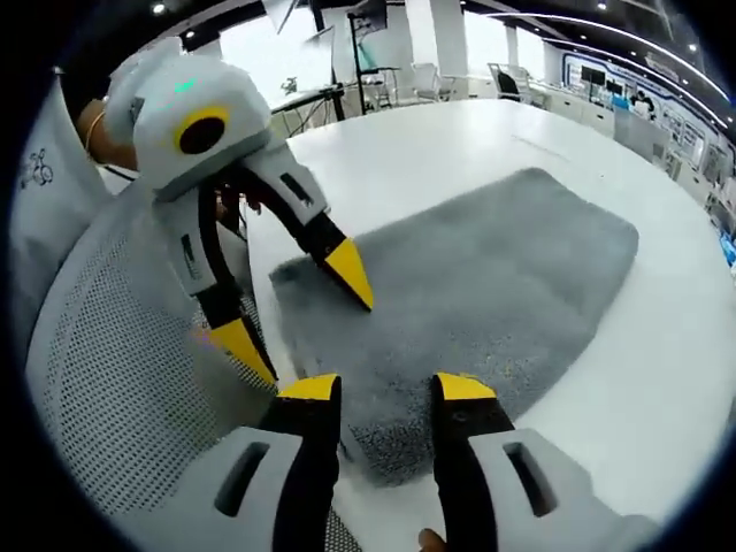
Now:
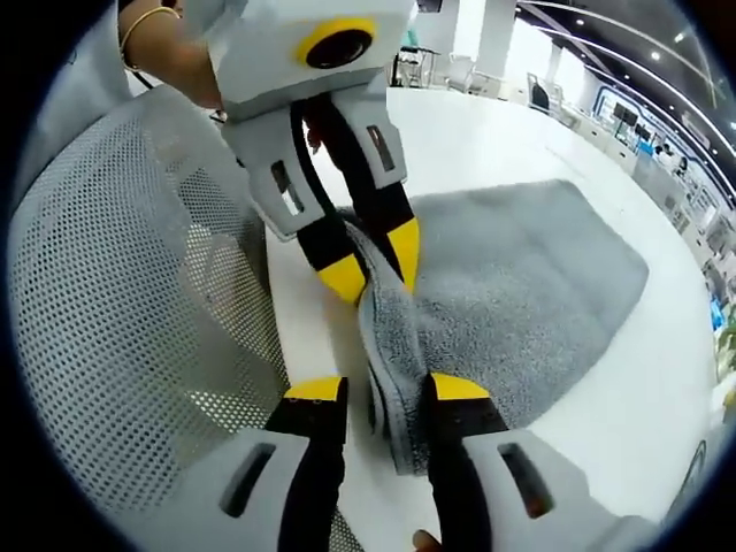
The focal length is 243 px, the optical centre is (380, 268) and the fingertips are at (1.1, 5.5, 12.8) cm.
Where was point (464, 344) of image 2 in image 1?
[425, 361]
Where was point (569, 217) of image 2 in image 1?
[538, 206]
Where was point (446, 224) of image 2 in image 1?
[406, 248]
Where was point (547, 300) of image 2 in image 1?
[518, 300]
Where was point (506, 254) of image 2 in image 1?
[470, 264]
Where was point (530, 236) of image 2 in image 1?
[496, 238]
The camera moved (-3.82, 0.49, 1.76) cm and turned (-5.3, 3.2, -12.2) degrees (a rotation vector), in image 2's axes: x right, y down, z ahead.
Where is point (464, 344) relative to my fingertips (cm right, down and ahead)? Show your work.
Same point in image 1: (425, 361)
Lens distortion: small
Without the rotation = (425, 361) rotated by (5.3, -3.2, 12.2) degrees = (393, 341)
Disparity in x = 393 - 464 = -71 px
Pixels from centre = 393 - 380 = 13 px
Depth = (focal length * move right - pixels from centre * move ahead) / disparity = (243 * (-3.82) - 13 * 1.76) / (-71) = (-928.26 - 22.88) / (-71) = -951.14 / (-71) = 13.4 cm
Right of the camera: about 5.0 cm
Down from the camera: about 4.6 cm
From the fingertips = (right, down, depth) - fingertips = (5.0, 4.6, 13.4) - (1.1, 5.5, 12.8) = (3.9, -0.9, 0.6) cm
Is that point where the fingertips would close? maybe
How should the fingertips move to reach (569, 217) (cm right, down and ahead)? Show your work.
Same point in image 1: (538, 206)
Lens distortion: too large to triangulate
Depth by eye: about 21.3 cm
Right of the camera: about 21.8 cm
Down from the camera: about -5.8 cm
From the fingertips = (right, down, depth) - fingertips = (21.8, -5.8, 21.3) - (1.1, 5.5, 12.8) = (20.7, -11.3, 8.5) cm
Is that point where the fingertips would close? no
